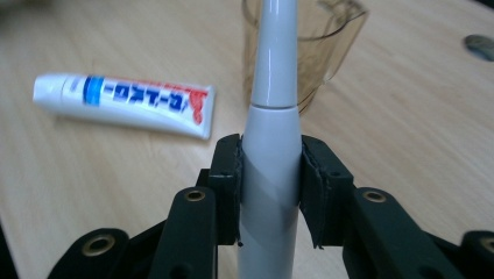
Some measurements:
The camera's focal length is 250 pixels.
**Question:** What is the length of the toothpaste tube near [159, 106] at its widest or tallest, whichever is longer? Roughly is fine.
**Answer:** 6in

